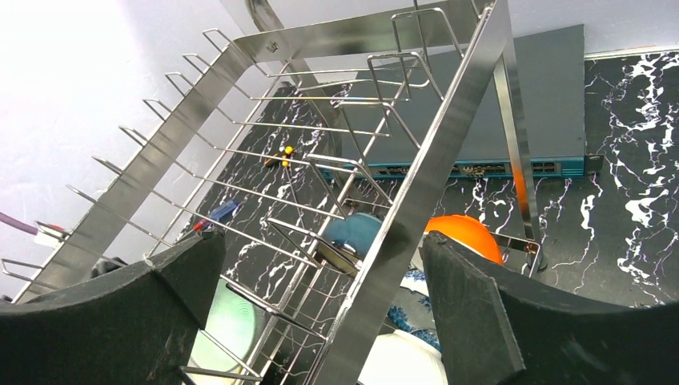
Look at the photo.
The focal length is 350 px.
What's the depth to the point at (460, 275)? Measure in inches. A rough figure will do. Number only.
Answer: 4
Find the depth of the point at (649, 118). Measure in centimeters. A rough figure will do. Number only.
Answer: 48
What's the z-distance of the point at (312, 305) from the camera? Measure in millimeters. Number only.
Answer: 564
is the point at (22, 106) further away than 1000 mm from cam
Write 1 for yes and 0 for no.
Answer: 0
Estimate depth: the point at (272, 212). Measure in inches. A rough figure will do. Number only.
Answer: 29
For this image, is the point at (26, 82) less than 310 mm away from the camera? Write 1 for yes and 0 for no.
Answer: 0
